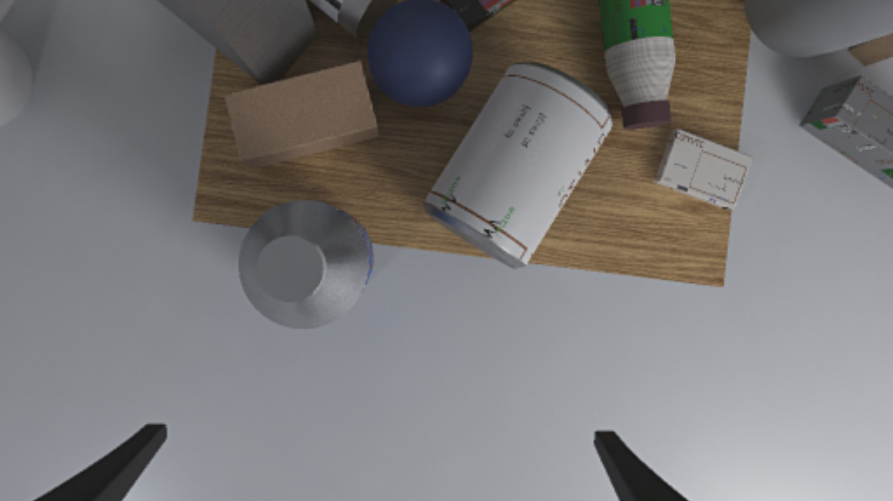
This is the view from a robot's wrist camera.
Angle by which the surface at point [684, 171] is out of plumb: 90 deg
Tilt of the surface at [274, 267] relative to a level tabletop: 0 deg
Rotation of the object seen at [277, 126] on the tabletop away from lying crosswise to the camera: 15 deg
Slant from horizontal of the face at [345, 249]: 54 deg
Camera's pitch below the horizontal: 85 deg
